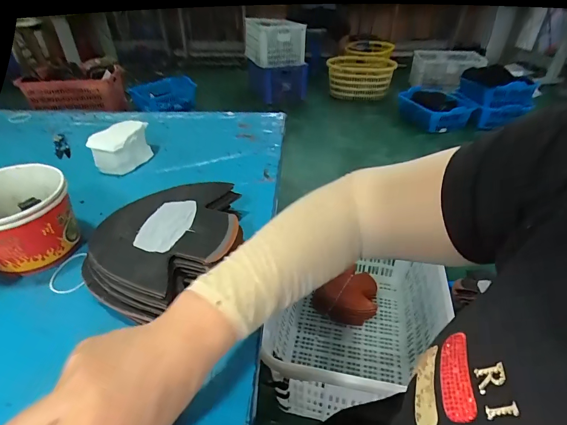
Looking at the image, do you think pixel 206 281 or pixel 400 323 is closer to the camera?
pixel 206 281

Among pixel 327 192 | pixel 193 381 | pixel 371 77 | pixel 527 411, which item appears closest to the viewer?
pixel 527 411

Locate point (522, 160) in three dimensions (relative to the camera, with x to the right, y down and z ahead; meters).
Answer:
(0.140, -0.030, 0.197)

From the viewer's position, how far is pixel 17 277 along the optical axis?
395 mm

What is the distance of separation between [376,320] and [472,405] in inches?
43.88

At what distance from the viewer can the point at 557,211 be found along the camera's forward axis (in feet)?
0.558

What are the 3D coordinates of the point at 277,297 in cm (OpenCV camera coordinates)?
(-0.5, 6.5, 25.9)

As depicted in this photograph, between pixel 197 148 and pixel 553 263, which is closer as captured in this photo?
pixel 553 263

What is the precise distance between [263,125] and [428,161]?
1.688 ft

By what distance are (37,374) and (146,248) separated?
14.5 centimetres

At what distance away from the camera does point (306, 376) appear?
2.371ft

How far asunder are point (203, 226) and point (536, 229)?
0.324 m

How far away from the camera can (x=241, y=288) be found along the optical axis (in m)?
0.247

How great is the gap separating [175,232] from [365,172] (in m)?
0.217

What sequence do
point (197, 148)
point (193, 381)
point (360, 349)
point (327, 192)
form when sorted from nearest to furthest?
1. point (193, 381)
2. point (327, 192)
3. point (197, 148)
4. point (360, 349)

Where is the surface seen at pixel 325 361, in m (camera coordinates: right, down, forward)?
(0.136, 0.487, 1.097)

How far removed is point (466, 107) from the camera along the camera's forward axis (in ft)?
7.739

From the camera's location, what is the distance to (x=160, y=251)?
1.170 ft

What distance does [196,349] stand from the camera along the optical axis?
21.6cm

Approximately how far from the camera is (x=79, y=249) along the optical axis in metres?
0.431

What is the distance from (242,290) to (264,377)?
678 mm

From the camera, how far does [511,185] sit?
0.651 feet

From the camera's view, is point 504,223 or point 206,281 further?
point 206,281
